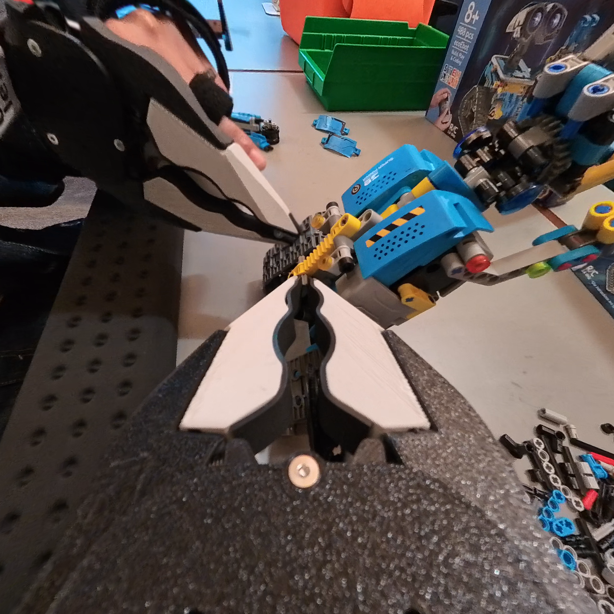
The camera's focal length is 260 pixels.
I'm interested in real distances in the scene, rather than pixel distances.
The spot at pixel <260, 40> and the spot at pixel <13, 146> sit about 866 mm from each other.
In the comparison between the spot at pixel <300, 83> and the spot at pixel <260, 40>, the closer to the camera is the spot at pixel <300, 83>.
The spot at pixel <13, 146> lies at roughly 256 mm from the camera.
